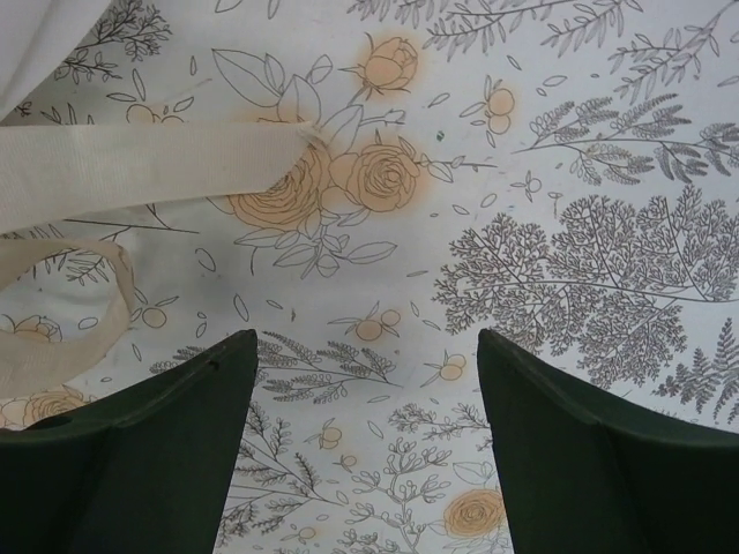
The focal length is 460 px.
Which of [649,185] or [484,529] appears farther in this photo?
[484,529]

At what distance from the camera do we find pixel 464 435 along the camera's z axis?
0.771ft

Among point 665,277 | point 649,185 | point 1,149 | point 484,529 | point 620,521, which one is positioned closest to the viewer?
point 620,521

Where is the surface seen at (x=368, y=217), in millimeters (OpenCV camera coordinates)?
(0, -26, 180)

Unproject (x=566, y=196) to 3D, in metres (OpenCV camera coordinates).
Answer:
(0.082, -0.036, 0.189)

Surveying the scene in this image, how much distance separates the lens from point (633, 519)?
63 millimetres

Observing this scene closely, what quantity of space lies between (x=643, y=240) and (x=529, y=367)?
0.446 feet

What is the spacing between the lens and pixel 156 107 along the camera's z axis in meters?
0.153

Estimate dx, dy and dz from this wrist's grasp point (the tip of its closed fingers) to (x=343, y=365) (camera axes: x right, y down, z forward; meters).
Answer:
(-0.011, 0.019, 0.057)

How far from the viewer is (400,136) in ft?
0.555

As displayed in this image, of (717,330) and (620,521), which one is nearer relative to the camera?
(620,521)

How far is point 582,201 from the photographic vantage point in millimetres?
192

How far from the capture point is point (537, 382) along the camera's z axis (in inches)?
3.82

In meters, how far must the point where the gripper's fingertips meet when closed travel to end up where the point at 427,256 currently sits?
0.057

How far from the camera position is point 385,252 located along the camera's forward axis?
0.613ft

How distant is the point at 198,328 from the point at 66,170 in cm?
7.4

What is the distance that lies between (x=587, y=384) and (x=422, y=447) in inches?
5.99

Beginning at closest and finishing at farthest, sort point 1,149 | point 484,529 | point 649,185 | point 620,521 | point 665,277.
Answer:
point 620,521
point 1,149
point 649,185
point 665,277
point 484,529

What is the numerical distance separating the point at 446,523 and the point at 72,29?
284 millimetres

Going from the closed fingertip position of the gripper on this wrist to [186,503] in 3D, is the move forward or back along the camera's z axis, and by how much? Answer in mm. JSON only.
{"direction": "back", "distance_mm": 55}

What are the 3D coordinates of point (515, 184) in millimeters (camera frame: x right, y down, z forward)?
(59, -40, 184)

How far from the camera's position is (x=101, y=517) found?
6.6 cm

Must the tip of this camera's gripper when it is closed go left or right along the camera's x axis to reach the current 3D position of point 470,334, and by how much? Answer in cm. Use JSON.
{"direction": "right", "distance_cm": 4.8}

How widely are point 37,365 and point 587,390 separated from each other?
0.645 feet

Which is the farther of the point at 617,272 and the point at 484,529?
the point at 484,529

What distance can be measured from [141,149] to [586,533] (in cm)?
16.7

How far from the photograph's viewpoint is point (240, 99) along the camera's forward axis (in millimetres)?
156
